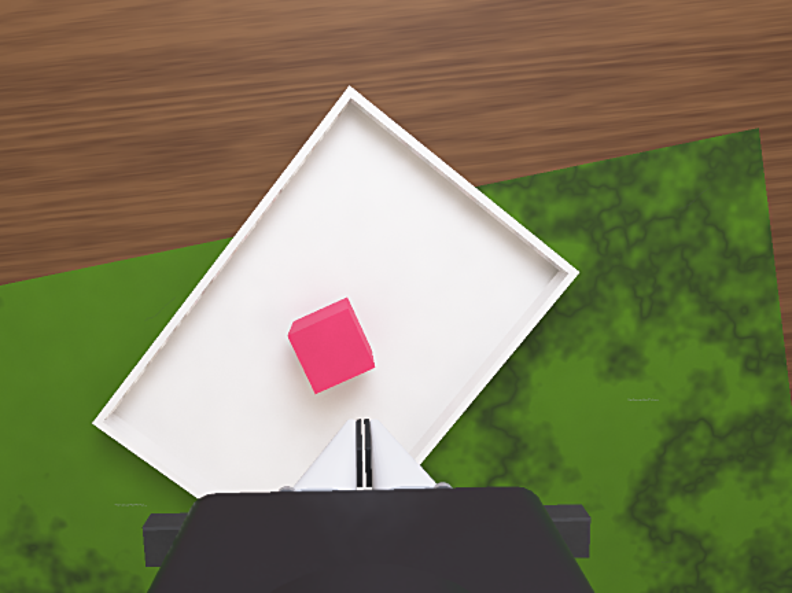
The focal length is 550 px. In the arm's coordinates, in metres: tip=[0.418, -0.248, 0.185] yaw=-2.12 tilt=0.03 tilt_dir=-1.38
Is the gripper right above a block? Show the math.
Block: at (331, 345)
Going straight down, the gripper lands at: (356, 354)
Error right in the image ≈ -0.013 m
Error up in the image ≈ 0.005 m
Image right, in the arm's axes = (cos(yaw), sin(yaw)) = (cos(-2.12), sin(-2.12)) = (-0.522, -0.853)
Image up, in the arm's axes = (-sin(yaw), cos(yaw)) = (0.853, -0.522)
Move = error right × image right + error up × image up = -0.013 × (-0.522, -0.853) + 0.005 × (0.853, -0.522) = (0.011, 0.008) m
Goal = tip + move = (0.418, -0.248) + (0.011, 0.008) = (0.429, -0.240) m
Distance to move = √(0.011² + 0.008²) = 0.014 m
Lined up (within 0.02 m)? 0.014 < 0.02, so yes
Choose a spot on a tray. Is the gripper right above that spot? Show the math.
Tray: at (309, 254)
Going straight down, the gripper lands at: (356, 354)
Error right in the image ≈ -0.024 m
Error up in the image ≈ 0.046 m
Image right, in the arm's axes = (cos(yaw), sin(yaw)) = (cos(-2.12), sin(-2.12)) = (-0.522, -0.853)
Image up, in the arm's axes = (-sin(yaw), cos(yaw)) = (0.853, -0.522)
Move = error right × image right + error up × image up = -0.024 × (-0.522, -0.853) + 0.046 × (0.853, -0.522) = (0.052, -0.004) m
Goal = tip + move = (0.418, -0.248) + (0.052, -0.004) = (0.470, -0.252) m
Distance to move = √(0.052² + (-0.004)²) = 0.052 m
Lined up (within 0.02 m)? 0.052 ≥ 0.02, so no
